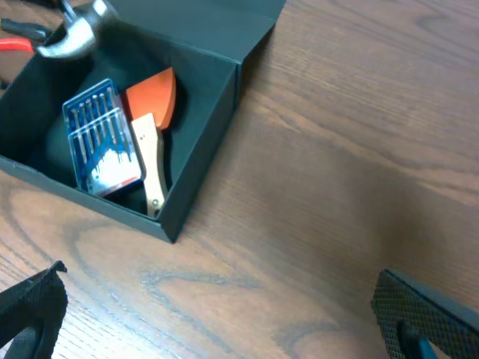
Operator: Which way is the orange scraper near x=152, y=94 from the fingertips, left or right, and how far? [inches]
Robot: Left: 2.9 in.
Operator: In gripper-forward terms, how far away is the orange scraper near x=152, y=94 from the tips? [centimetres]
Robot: 29.8 cm.
